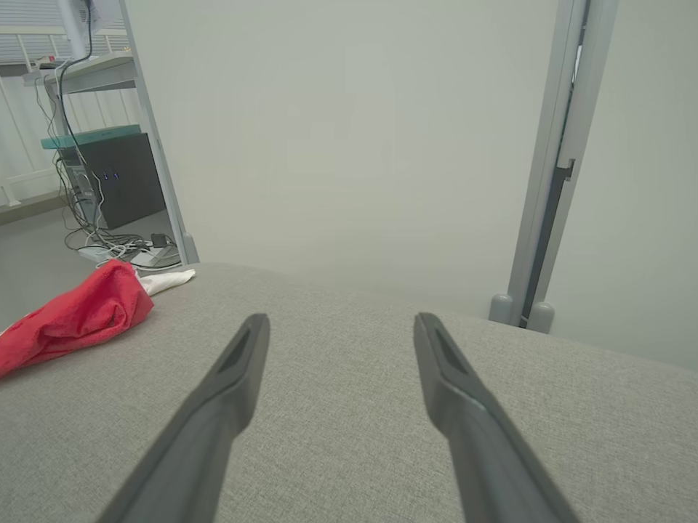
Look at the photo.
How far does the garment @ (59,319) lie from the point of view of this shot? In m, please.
Around 0.369 m
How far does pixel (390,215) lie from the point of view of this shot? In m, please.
Around 0.785 m
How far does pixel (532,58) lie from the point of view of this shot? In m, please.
Around 0.563 m
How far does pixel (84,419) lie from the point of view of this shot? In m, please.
Around 0.303 m
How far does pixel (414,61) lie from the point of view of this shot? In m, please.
Around 0.646 m
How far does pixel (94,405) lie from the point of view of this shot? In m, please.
Around 0.318 m
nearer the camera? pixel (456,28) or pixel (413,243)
Pixel (456,28)
